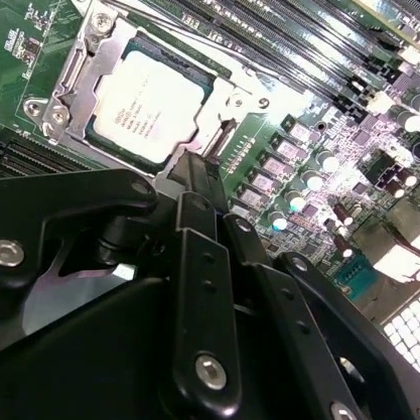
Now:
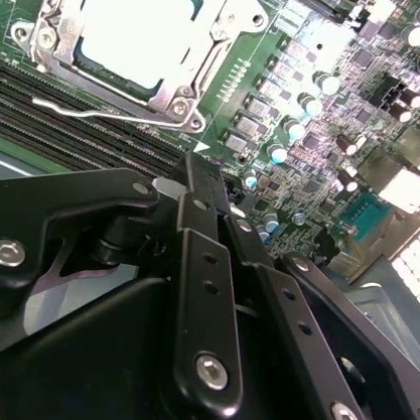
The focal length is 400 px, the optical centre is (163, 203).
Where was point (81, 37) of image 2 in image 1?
[93, 116]
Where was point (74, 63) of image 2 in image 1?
[85, 138]
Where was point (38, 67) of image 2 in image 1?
[50, 140]
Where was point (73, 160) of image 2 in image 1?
hidden
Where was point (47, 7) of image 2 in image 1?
[61, 88]
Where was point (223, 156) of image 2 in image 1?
hidden
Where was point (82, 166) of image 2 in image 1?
hidden
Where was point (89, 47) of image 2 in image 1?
[100, 125]
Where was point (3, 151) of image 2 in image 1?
hidden
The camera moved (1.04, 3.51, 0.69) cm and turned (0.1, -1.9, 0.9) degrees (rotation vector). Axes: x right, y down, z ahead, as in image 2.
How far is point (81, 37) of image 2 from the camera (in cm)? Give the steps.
Same point in image 1: (93, 116)
Lens distortion: small
Without the rotation = (93, 116) rotated by (-0.1, 1.9, -0.9) degrees = (105, 118)
Parallax in y = 118 - 37 = 81 px
Pixels from centre = 118 - 203 = -85 px
Depth = (focal length × move down - pixels from centre × move ahead) / parallax = (400 × 3.51 - (-85) × 0.69) / 81 = (1404 - (-58.65)) / 81 = 1462.65 / 81 = 18.1 cm
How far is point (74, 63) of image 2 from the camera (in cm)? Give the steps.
Same point in image 1: (85, 138)
Lens distortion: small
Without the rotation = (85, 138) rotated by (-0.1, 1.9, -0.9) degrees = (98, 140)
Parallax in y = 140 - 63 = 77 px
Pixels from centre = 140 - 203 = -63 px
Depth = (focal length × move down - pixels from centre × move ahead) / parallax = (400 × 3.51 - (-63) × 0.69) / 77 = (1404 - (-43.47)) / 77 = 1447.47 / 77 = 18.8 cm
